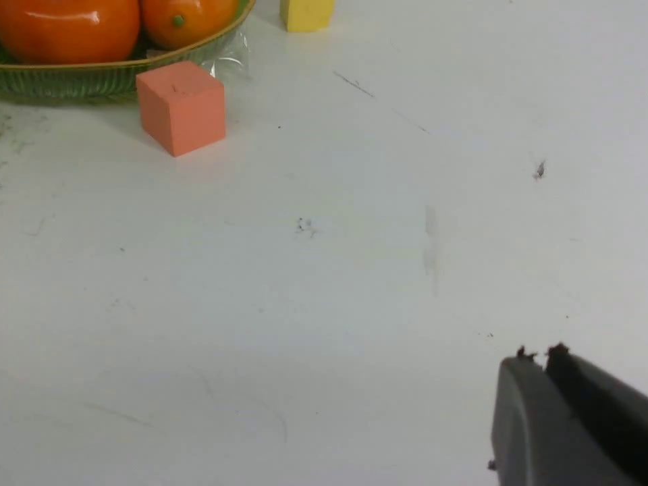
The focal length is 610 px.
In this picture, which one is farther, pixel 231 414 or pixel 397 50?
pixel 397 50

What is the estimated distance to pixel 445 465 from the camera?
229 millimetres

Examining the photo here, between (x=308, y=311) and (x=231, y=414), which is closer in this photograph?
(x=231, y=414)

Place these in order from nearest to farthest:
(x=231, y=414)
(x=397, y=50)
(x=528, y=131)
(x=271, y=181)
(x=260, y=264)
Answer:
(x=231, y=414), (x=260, y=264), (x=271, y=181), (x=528, y=131), (x=397, y=50)

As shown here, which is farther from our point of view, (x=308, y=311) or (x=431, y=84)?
(x=431, y=84)

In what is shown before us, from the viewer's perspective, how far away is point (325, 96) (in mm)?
408

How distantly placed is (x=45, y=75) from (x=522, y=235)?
27.4 cm

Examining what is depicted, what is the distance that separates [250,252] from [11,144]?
0.15 metres

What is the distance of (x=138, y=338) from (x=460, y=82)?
296 millimetres

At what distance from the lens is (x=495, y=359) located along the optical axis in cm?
26.7

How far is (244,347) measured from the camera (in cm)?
25.7

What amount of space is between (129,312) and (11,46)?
0.661 ft

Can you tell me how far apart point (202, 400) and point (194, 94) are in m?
0.17

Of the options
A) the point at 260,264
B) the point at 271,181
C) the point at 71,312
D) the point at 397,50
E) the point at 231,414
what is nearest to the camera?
the point at 231,414

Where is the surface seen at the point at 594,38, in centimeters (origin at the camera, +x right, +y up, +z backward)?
(21.8, 16.5, -50.8)

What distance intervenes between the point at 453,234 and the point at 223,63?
210 millimetres

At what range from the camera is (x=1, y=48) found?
1.300ft

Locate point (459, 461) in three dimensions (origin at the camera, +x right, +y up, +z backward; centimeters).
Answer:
(5.1, -8.2, -23.1)

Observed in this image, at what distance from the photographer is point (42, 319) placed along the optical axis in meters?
0.26

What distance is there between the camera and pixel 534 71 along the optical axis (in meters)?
0.46

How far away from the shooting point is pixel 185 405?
235 mm

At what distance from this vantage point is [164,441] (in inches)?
8.77

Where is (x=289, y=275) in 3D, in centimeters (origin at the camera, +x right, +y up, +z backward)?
(-1.7, -1.6, -29.0)
